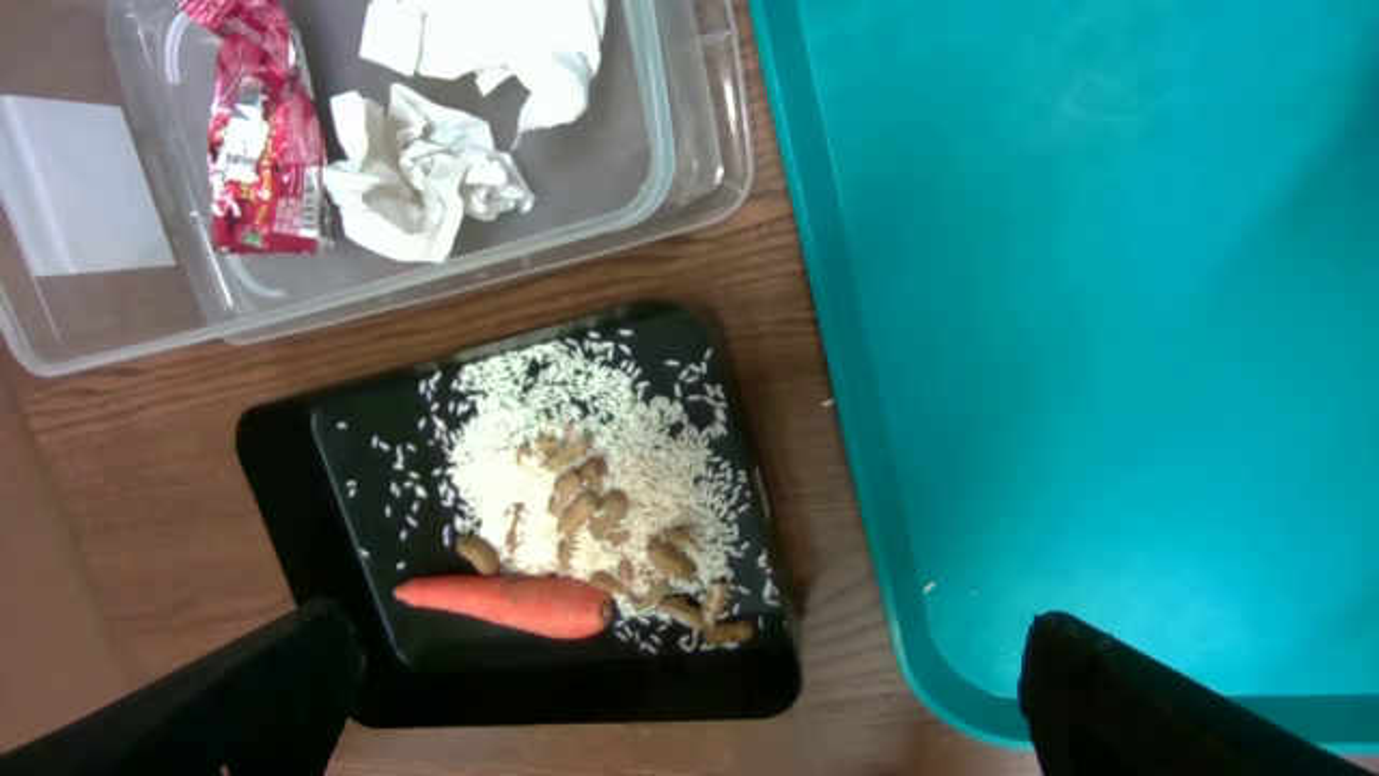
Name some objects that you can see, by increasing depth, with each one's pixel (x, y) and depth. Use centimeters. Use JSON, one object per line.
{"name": "teal tray", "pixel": [1095, 285], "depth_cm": 25.5}
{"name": "crumpled white tissue", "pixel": [552, 48], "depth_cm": 26.0}
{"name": "crumpled white tissue", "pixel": [412, 171], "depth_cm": 28.6}
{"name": "clear plastic container", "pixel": [662, 145], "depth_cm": 29.2}
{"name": "brown nut", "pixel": [662, 555], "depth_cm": 32.6}
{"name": "red candy wrapper", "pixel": [266, 145], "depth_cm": 32.7}
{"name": "brown nut", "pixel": [578, 511], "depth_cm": 32.8}
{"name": "brown nut", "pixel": [613, 509], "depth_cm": 33.0}
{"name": "brown nut", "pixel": [593, 470], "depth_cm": 33.0}
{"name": "brown nut", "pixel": [716, 600], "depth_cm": 33.2}
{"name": "brown nut", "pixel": [740, 630], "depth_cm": 33.4}
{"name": "brown nut", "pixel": [565, 488], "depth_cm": 33.4}
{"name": "brown nut", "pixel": [679, 608], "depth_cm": 33.7}
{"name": "orange carrot", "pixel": [559, 608], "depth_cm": 34.4}
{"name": "brown nut", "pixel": [475, 550], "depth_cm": 36.6}
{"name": "black tray", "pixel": [335, 527], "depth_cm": 39.9}

